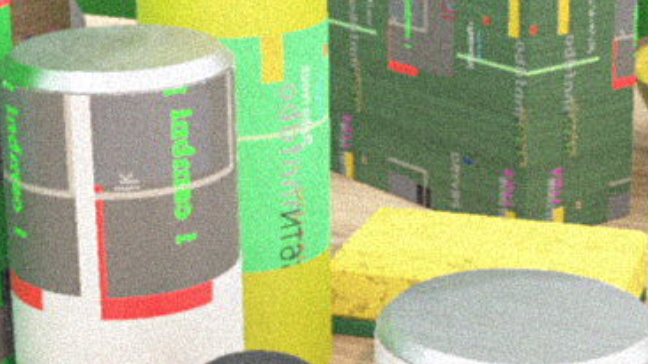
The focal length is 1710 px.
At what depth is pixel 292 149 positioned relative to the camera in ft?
1.73

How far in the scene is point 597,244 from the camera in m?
0.59

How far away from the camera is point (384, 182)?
733mm

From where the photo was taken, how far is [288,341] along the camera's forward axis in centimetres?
54.4

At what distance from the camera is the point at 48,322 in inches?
18.28

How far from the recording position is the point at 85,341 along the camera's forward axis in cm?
46.1

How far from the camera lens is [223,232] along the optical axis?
46.9 cm
